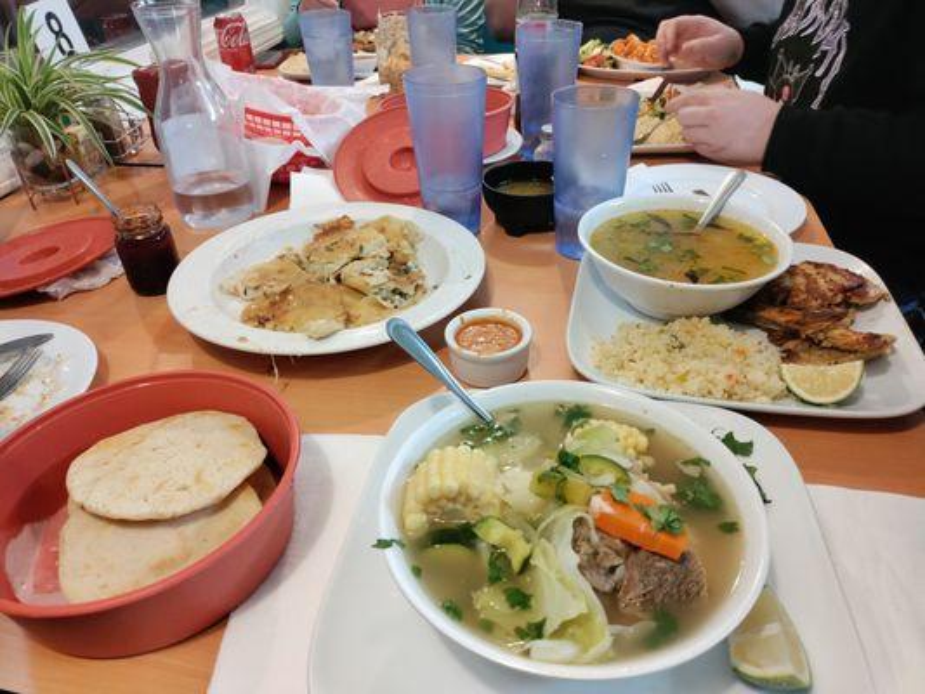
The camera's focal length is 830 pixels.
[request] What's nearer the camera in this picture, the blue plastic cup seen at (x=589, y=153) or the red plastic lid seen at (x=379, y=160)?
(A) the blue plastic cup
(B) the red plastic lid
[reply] A
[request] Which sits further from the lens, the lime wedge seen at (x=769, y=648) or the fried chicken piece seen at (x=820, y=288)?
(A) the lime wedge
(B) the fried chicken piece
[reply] B
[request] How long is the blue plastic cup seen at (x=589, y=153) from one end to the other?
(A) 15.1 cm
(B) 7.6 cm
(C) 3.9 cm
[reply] A
